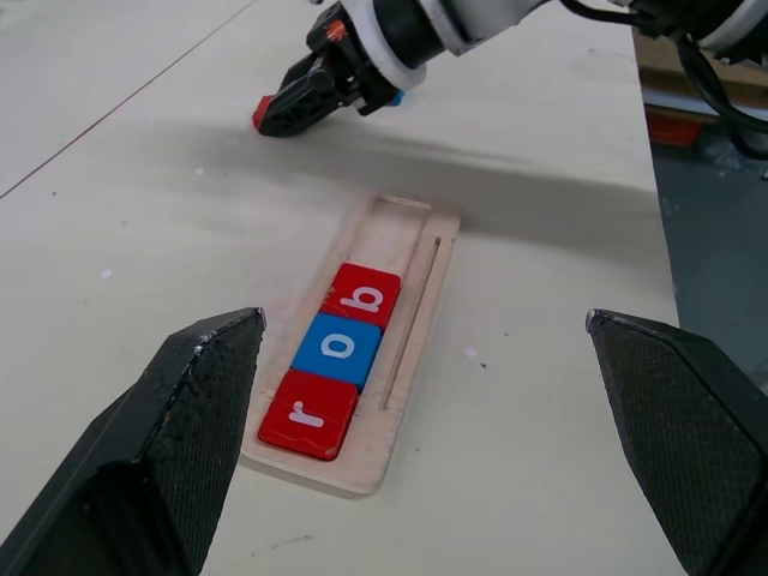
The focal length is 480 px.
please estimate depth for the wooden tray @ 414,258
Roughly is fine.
Close to 24 cm.
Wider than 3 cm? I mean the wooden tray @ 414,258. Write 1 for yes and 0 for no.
1
